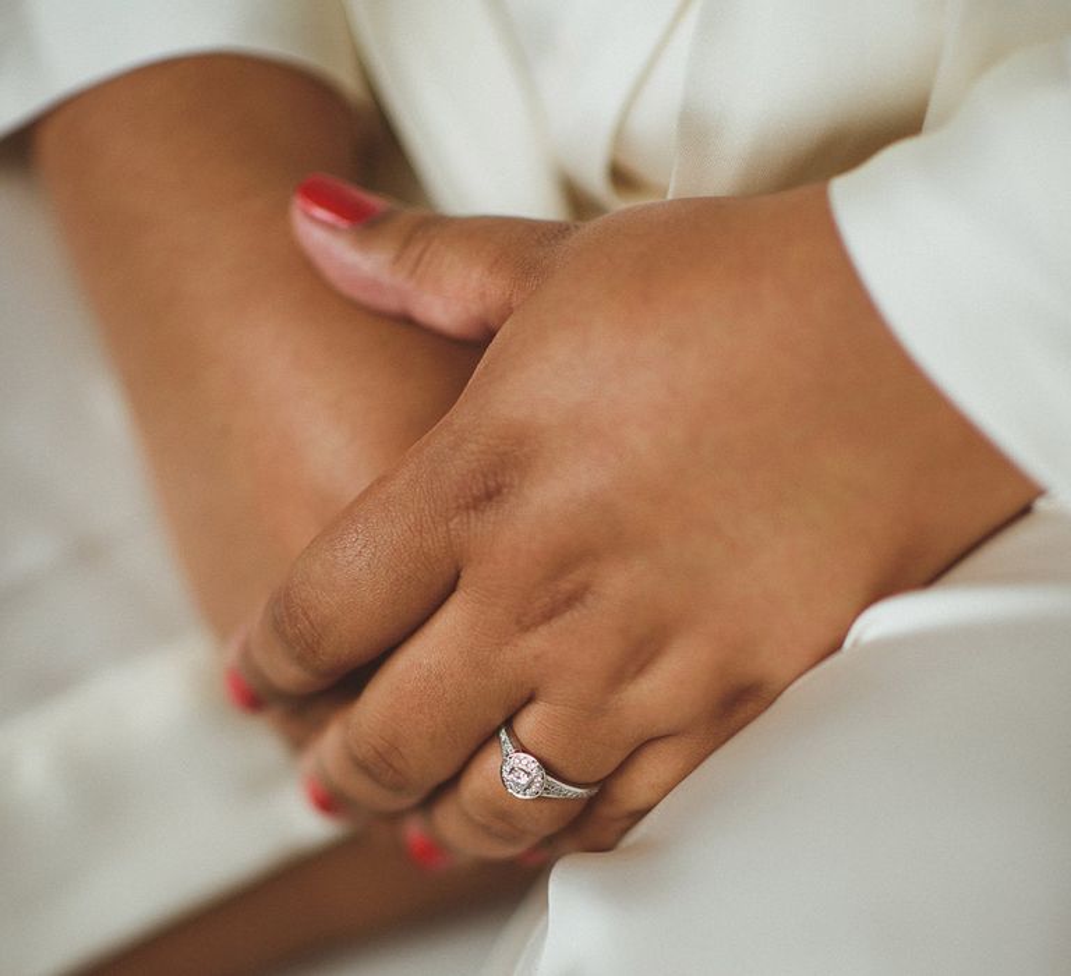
The spot at pixel column 303, row 149 is it farther from camera than the spot at pixel column 653, row 544? (Y/N)

Y

distance from camera to the ring setting at column 533, row 775?

259 millimetres

Quick sanity check: the spot at pixel column 455, row 476 more than 100 millimetres out from the camera? (Y/N)

Y

Give the depth of the spot at pixel column 749, row 343 relative to the camera.

230 millimetres

